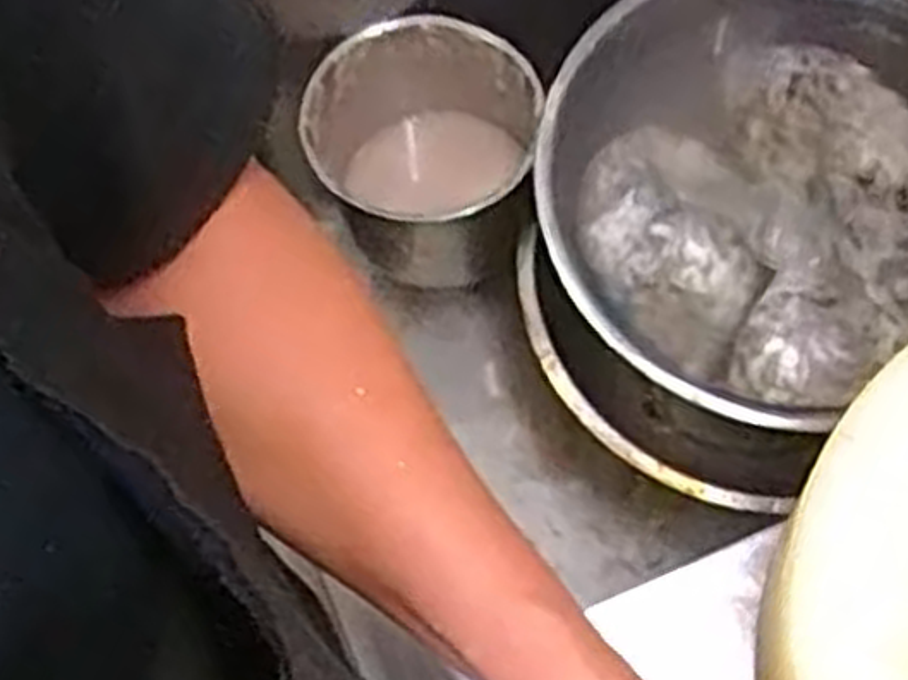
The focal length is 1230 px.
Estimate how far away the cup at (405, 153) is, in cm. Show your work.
Edges: (422, 15), (422, 293)
Real size ≈ 21.3 cm
Apparent size = 293 - 15 = 278 px
Depth = focal length · real size / apparent size = 1230 · 21.3 / 278 = 94.2 cm
